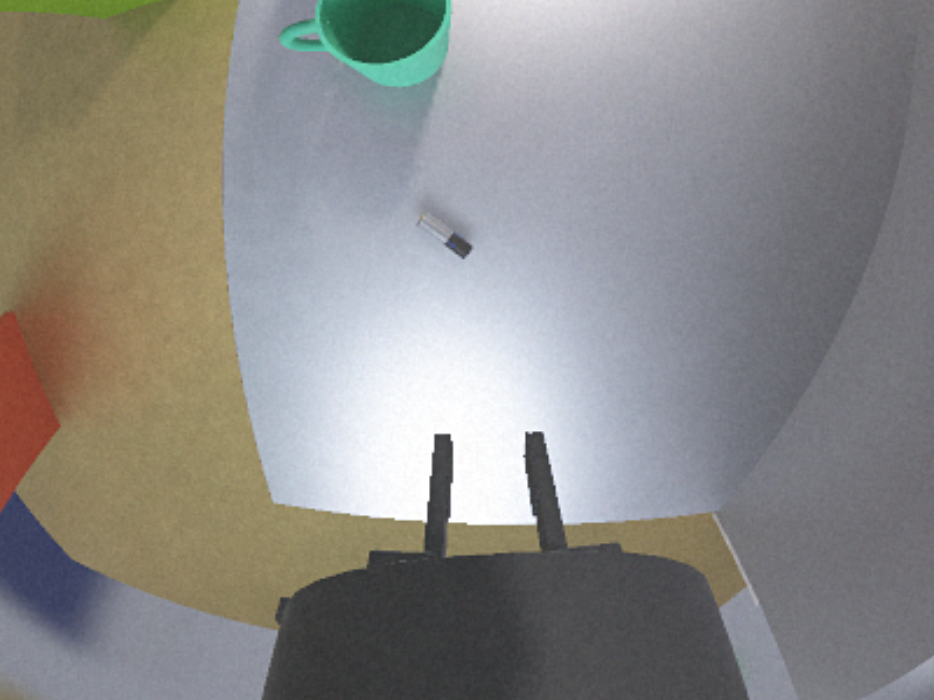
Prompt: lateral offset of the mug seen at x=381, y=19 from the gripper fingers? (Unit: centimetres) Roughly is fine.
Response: 7cm left, more or less.

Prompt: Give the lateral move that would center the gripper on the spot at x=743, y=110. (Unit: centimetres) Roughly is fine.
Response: Roughly 26cm right for the spot at x=743, y=110.

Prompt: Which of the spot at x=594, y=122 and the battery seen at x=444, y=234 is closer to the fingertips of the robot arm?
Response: Closer one's the battery seen at x=444, y=234.

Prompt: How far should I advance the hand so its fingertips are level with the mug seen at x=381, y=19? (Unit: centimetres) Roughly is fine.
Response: Around 24cm forward.

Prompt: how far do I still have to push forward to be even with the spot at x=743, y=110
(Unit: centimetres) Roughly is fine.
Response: About 26cm along the axis.

